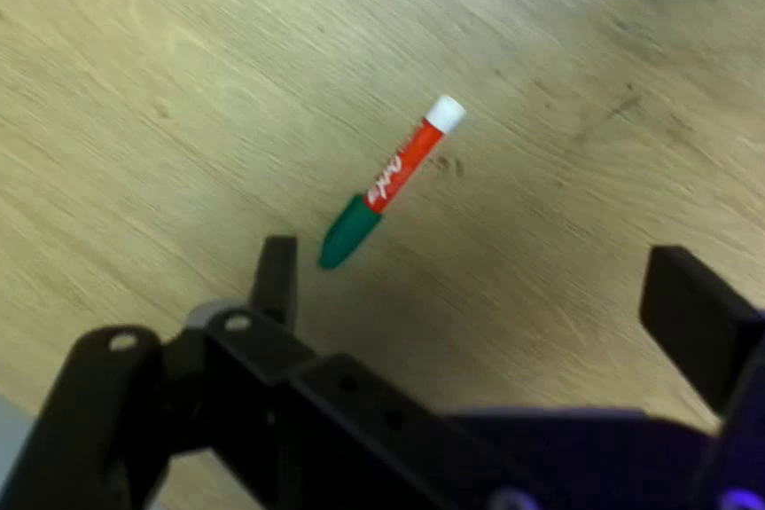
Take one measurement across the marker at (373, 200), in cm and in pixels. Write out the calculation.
Physical span ≈ 13.1 cm
Edge pixels: (320, 266), (454, 100)
Span in pixels = sqrt((454 - 320)^2 + (266 - 100)^2) = 213 px
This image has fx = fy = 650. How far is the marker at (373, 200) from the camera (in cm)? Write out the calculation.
Distance from the camera = focal length * physical span / span in pixels = 650 * 13.1 / 213 = 40.0 cm
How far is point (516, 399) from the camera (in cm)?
42.7
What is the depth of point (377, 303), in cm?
41.8
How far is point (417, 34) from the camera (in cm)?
36.7
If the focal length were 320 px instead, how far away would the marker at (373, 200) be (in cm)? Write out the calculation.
Distance from the camera = focal length * physical span / span in pixels = 320 * 13.1 / 213 = 19.7 cm
